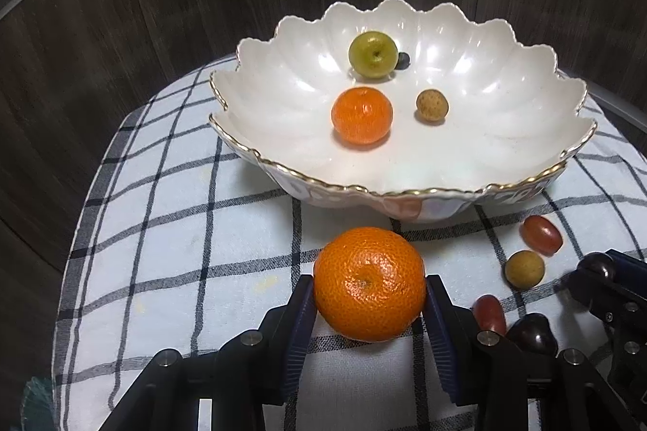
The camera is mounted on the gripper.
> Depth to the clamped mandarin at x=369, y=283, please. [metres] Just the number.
0.103
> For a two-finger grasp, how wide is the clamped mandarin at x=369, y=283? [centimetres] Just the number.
4.2
